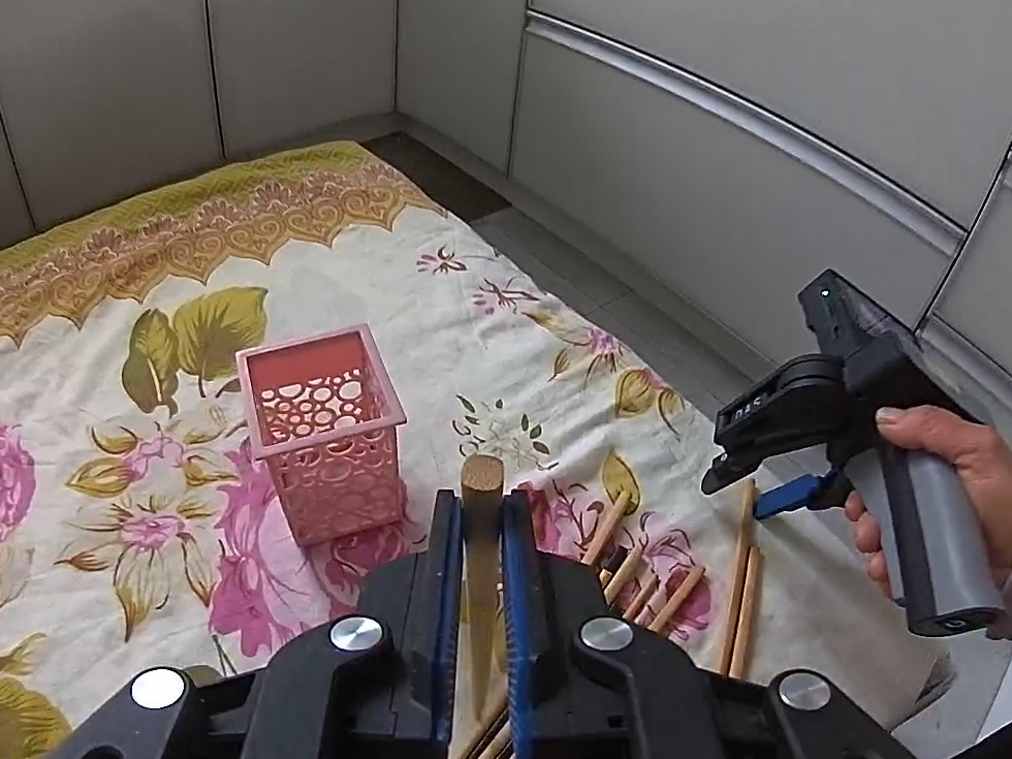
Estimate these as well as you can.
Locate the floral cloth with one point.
(72, 424)
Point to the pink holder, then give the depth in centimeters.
(326, 439), 30.0 cm
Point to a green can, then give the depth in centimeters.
not found
